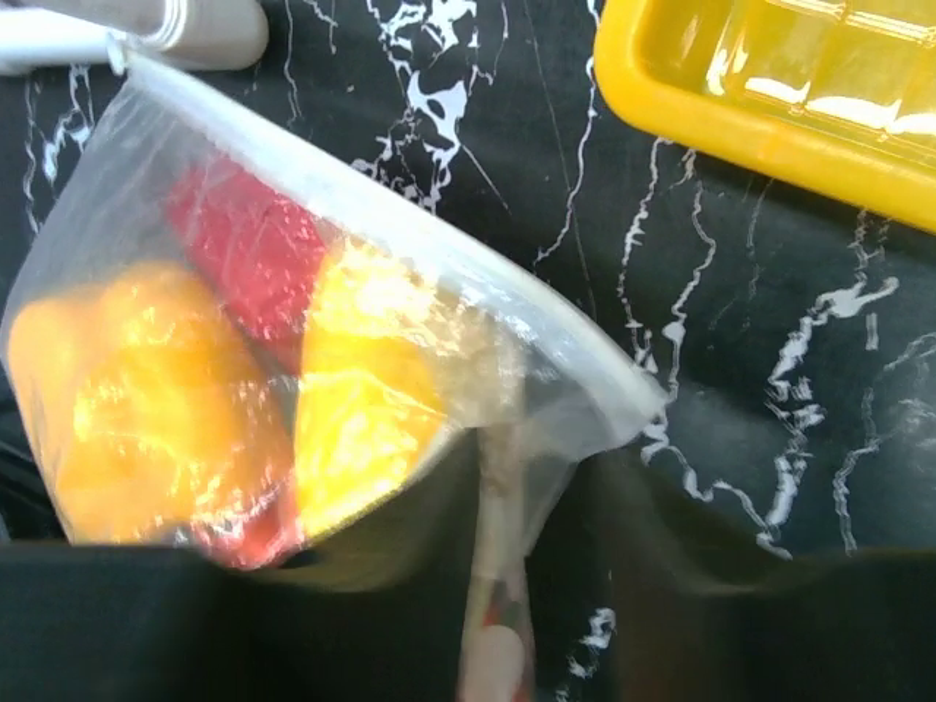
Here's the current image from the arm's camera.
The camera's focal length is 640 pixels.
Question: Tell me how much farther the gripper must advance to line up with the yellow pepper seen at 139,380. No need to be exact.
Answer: For the fingertips to be even with the yellow pepper seen at 139,380, the arm must advance 3 centimetres.

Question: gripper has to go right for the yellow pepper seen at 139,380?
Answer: No.

